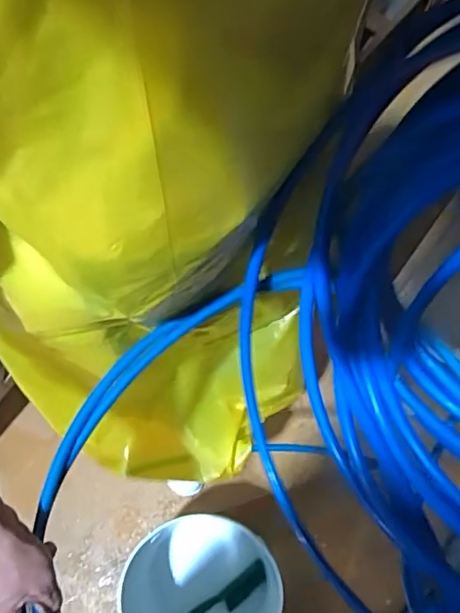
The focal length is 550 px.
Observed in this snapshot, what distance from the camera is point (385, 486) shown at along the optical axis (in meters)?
0.48

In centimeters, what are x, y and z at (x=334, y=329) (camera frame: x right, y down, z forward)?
(9.3, 2.3, 49.3)

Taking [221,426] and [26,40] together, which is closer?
[26,40]

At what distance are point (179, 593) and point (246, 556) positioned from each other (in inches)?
7.12

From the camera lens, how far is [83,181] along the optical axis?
311 millimetres

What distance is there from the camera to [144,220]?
34.8 cm

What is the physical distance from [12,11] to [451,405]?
43.3 centimetres

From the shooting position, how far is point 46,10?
0.22 metres

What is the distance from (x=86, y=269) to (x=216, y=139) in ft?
0.44

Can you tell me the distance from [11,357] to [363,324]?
44.0cm

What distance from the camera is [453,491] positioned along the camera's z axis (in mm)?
463

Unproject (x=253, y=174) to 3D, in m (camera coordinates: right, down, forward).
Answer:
(0.015, -0.080, 0.363)

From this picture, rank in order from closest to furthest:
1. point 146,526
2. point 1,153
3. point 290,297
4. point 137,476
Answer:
point 1,153 < point 290,297 < point 137,476 < point 146,526

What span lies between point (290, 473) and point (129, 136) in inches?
48.84

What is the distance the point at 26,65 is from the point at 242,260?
11.95 inches

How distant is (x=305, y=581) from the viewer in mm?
1229

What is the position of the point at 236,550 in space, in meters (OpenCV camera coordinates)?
(0.017, 0.592, 1.249)

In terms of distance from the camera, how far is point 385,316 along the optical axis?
0.48 metres

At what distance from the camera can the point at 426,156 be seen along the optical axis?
0.38 m

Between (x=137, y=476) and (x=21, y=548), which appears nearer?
(x=21, y=548)

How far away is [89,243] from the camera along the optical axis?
357mm

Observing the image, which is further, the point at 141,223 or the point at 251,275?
the point at 251,275

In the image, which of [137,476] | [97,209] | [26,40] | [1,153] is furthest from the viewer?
[137,476]
